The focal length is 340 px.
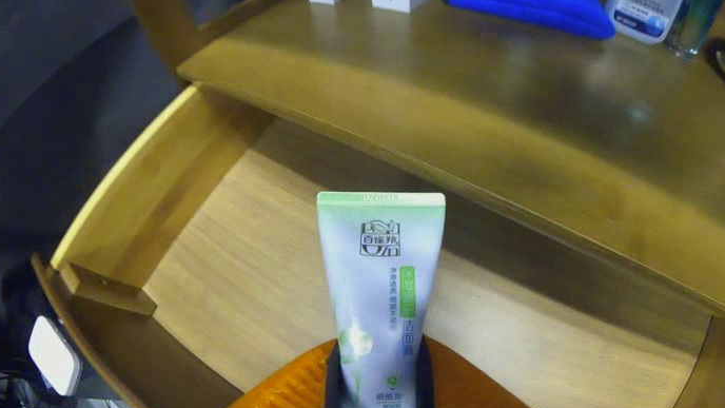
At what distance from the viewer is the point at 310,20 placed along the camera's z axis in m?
0.241

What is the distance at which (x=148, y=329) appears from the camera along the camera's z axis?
22.0 centimetres

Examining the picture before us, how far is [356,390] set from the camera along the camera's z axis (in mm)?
115

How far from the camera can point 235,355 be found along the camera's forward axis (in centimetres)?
23.0

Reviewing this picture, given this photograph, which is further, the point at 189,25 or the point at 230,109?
the point at 230,109

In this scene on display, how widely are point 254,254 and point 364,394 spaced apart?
7.17 inches

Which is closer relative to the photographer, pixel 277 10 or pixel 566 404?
pixel 566 404

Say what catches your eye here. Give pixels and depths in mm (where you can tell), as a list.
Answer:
- folded blue cloth [532,3]: 197 mm
- wooden drawer [253,256]: 269 mm
- countertop [506,129]: 162 mm
- teal bottle [699,5]

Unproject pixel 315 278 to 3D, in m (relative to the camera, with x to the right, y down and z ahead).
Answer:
(-0.036, 0.064, 0.253)

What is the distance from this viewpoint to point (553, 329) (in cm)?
20.7

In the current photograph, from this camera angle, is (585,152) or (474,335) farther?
(474,335)

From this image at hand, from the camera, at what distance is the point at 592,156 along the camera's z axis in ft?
0.482

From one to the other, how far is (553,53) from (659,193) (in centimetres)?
13.2

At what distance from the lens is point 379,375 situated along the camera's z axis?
116 millimetres

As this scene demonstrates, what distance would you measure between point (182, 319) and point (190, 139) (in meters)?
0.172

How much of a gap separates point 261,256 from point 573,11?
333mm

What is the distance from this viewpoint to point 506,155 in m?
0.154

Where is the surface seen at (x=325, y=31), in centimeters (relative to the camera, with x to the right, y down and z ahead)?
(-3.0, -14.9, 22.8)
